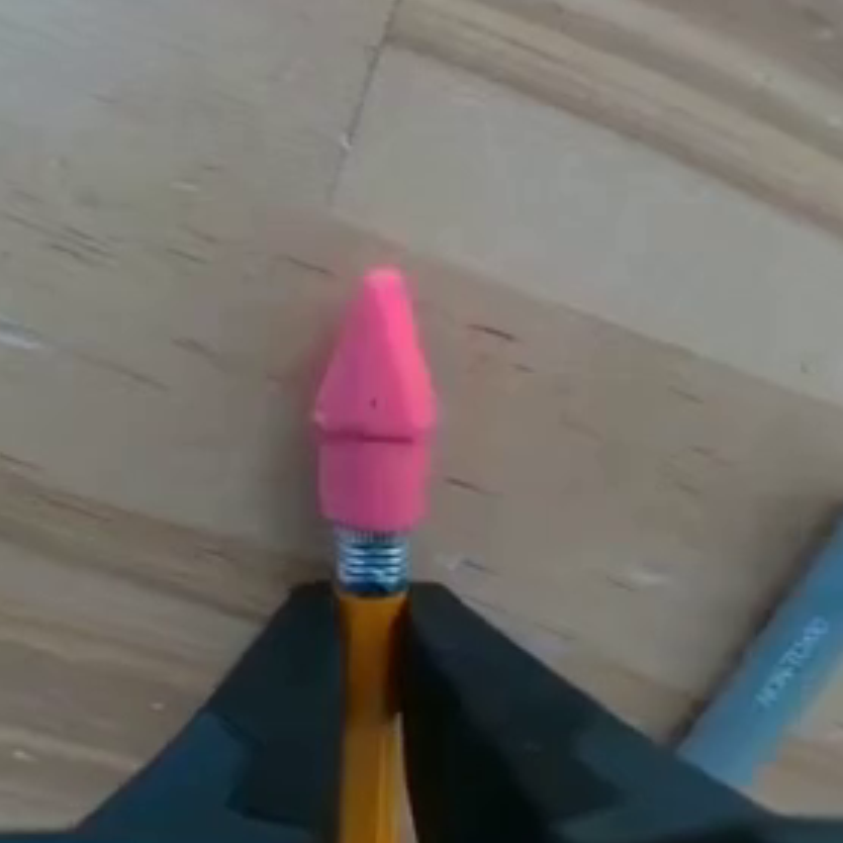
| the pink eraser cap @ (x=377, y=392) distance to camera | 9.5 centimetres |
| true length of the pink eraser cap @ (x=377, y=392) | 2.6 centimetres |
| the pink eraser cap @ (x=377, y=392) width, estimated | 1.2 centimetres |
